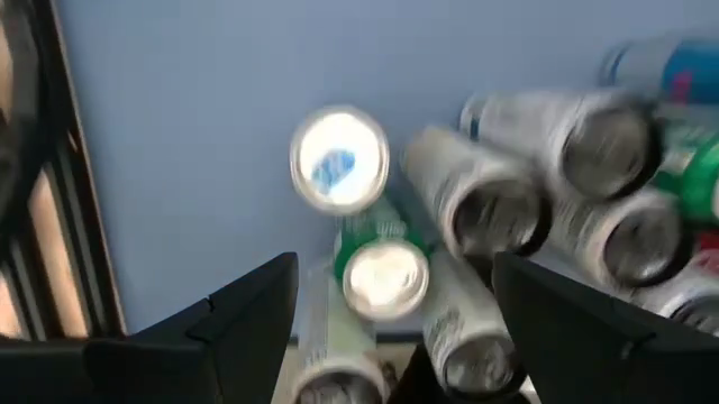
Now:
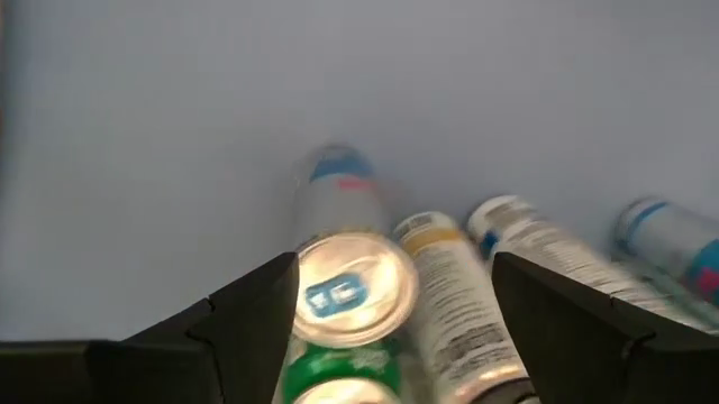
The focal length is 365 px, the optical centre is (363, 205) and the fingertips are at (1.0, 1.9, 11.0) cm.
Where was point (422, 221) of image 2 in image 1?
[421, 133]
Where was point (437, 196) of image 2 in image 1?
[428, 110]
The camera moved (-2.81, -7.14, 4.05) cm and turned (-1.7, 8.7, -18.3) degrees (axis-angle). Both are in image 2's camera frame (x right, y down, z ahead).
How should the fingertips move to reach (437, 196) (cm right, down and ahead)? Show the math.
In image 1: (428, 110)
Lens distortion: small
Corrected for the turn = (428, 110) rotated by (1.7, -8.7, 18.3) degrees = (401, 117)
Disparity in y = 117 - 196 = -79 px
Pixels from centre = 117 - 205 = -88 px
Depth = (focal length * move down - pixels from centre * move ahead) / disparity = (365 * (-7.14) - (-88) * 4.05) / (-79) = (-2606.1 - (-356.4)) / (-79) = -2249.7 / (-79) = 28.5 cm
Right of the camera = (x - centre x) * depth / focal length = (437 - 363) * 28.5 / 365 = 5.8 cm
Down from the camera = (y - centre y) * depth / focal length = (196 - 205) * 28.5 / 365 = -0.7 cm
From the fingertips = (right, down, depth) - fingertips = (5.8, -0.7, 28.5) - (1.0, 1.9, 11.0) = (4.8, -2.6, 17.5) cm
Between the fingers? no
